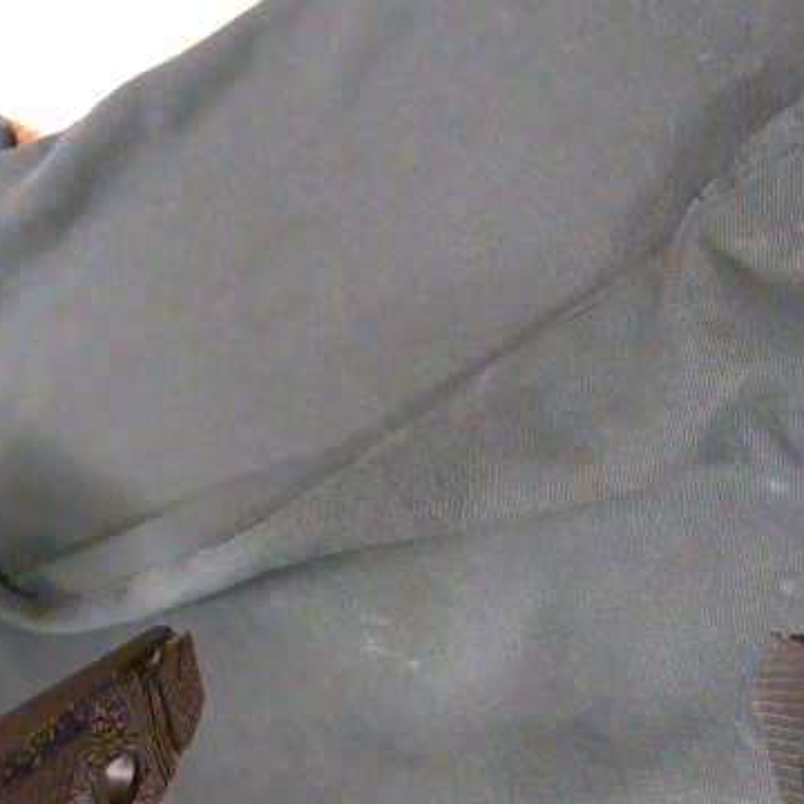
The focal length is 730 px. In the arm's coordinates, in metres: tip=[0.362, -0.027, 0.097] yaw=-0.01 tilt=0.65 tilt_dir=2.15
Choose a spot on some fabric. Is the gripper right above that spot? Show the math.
Fabric: at (521, 347)
Where the gripper would land: (635, 570)
Error right in the image ≈ -0.033 m
Error up in the image ≈ 0.063 m
Image right, in the arm's axes = (cos(yaw), sin(yaw)) = (cos(-0.01), sin(-0.01)) = (1.000, -0.010)
Image up, in the arm's axes = (-sin(yaw), cos(yaw)) = (0.010, 1.000)
Move = error right × image right + error up × image up = -0.033 × (1.000, -0.010) + 0.063 × (0.010, 1.000) = (-0.032, 0.063) m
Goal = tip + move = (0.362, -0.027) + (-0.032, 0.063) = (0.330, 0.036) m
Distance to move = √((-0.032)² + 0.063²) = 0.071 m
Lined up (within 0.02 m)? 0.071 ≥ 0.02, so no
